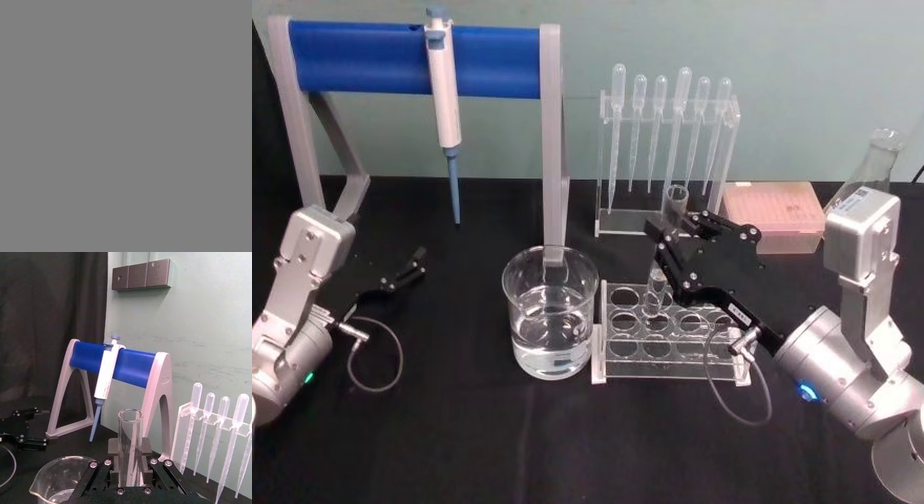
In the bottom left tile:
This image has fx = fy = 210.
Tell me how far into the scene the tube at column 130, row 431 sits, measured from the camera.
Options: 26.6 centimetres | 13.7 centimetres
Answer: 13.7 centimetres
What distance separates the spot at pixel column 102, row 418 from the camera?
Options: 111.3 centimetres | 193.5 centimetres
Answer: 111.3 centimetres
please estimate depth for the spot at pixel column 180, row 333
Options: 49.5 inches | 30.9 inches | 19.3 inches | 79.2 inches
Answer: 30.9 inches
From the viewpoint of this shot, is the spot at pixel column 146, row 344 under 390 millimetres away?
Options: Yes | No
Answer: No
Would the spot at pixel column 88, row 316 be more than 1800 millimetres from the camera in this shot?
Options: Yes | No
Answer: No
